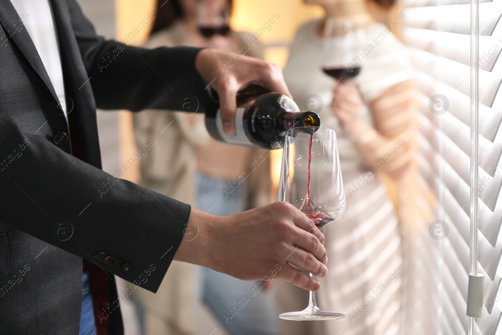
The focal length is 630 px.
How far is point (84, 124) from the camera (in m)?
0.83
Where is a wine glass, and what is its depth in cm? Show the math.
Pixel: (312, 190)
Endpoints: (311, 128), (316, 318)
Size in pixels = √((316 - 311)² + (318 - 128)²) = 190 px
Real size ≈ 21.1 cm
Depth = focal length · real size / size in pixels = 630 · 21.1 / 190 = 70.0 cm
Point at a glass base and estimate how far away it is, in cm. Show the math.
Pixel: (312, 315)
Endpoints: (279, 315), (346, 315)
Size in pixels = 346 - 279 = 67 px
Real size ≈ 7.6 cm
Depth = focal length · real size / size in pixels = 630 · 7.6 / 67 = 71.5 cm
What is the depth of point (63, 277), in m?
0.79
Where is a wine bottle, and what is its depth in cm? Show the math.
Pixel: (260, 120)
Endpoints: (205, 122), (318, 118)
Size in pixels = √((318 - 205)² + (122 - 118)²) = 113 px
Real size ≈ 15.4 cm
Depth = focal length · real size / size in pixels = 630 · 15.4 / 113 = 85.9 cm
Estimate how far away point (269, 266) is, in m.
0.65
